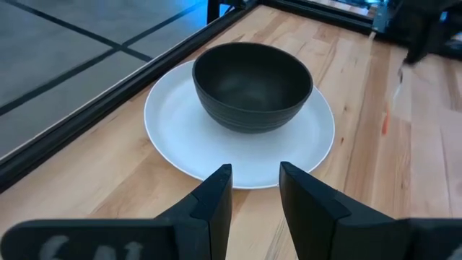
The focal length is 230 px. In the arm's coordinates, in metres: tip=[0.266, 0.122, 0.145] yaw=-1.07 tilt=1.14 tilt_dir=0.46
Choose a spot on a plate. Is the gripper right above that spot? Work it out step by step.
Plate: at (180, 137)
Where the gripper would land: below the image
Offset right in the image ≈ -0.065 m
Offset up in the image ≈ 0.145 m
Image right, in the arm's axes = (cos(yaw), sin(yaw)) = (cos(-1.07), sin(-1.07)) = (0.480, -0.877)
Image up, in the arm's axes = (-sin(yaw), cos(yaw)) = (0.877, 0.480)
Move = offset right * image right + offset up * image up = -0.065 * (0.480, -0.877) + 0.145 * (0.877, 0.480) = (0.096, 0.127) m
New position = tip + move = (0.266, 0.122) + (0.096, 0.127) = (0.362, 0.249) m
Distance to move = sqrt(0.096^2 + 0.127^2) = 0.159 m
Lined up (within 0.02 m)? 0.159 >= 0.02, so no
